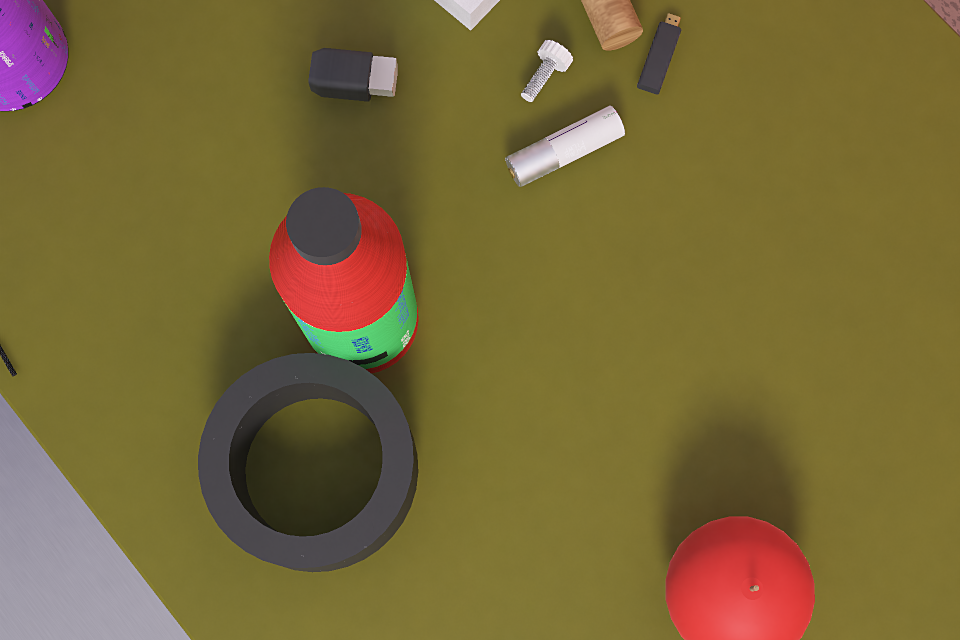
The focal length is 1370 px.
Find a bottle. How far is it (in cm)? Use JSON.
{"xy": [345, 278], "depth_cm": 58.8}
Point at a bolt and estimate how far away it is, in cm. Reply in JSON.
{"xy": [550, 62], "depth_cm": 75.7}
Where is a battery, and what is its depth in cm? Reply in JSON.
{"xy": [565, 146], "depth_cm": 74.1}
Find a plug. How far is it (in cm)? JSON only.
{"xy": [660, 55], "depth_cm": 76.5}
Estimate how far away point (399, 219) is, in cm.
75.2
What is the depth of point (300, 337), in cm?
73.7
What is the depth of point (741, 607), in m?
0.64
